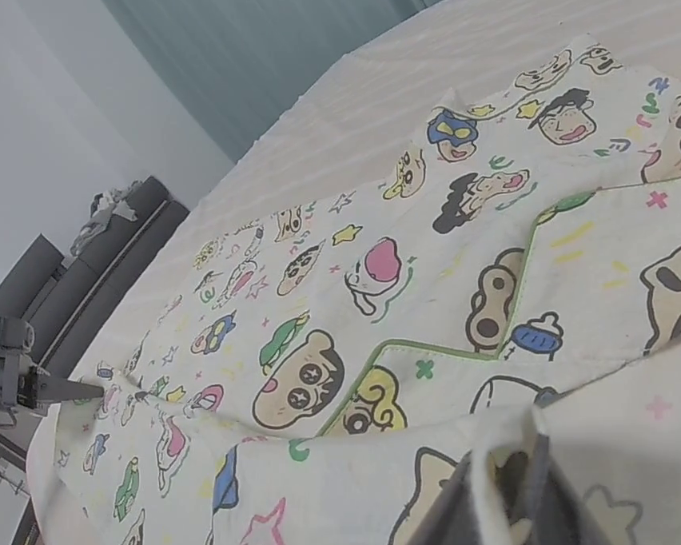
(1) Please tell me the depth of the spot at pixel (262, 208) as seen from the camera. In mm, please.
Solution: Around 541 millimetres.
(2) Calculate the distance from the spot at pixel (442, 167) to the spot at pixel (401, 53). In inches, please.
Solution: Around 23 inches.
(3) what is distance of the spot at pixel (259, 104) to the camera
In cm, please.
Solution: Around 217 centimetres.
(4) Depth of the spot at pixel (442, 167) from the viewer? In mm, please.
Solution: Around 258 millimetres.
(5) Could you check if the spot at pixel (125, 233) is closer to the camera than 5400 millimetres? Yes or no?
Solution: Yes.
